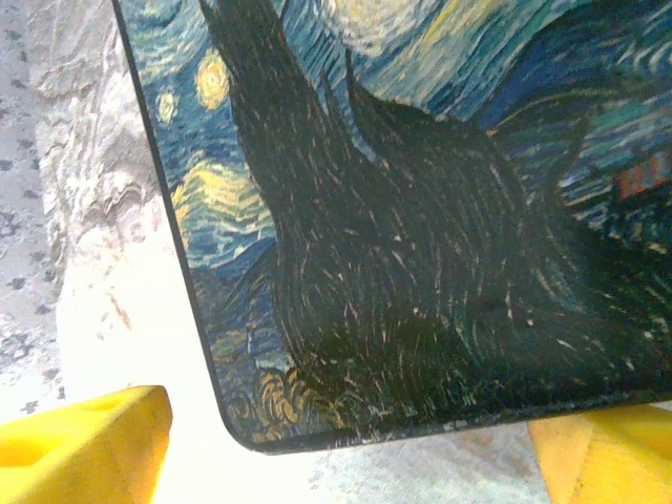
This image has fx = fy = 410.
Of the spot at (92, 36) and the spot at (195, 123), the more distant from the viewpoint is the spot at (92, 36).
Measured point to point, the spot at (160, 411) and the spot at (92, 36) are 33.7 cm apart.
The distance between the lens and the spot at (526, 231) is 7.0 cm.
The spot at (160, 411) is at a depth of 8.9 cm.
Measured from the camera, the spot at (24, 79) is 42.5 cm away.
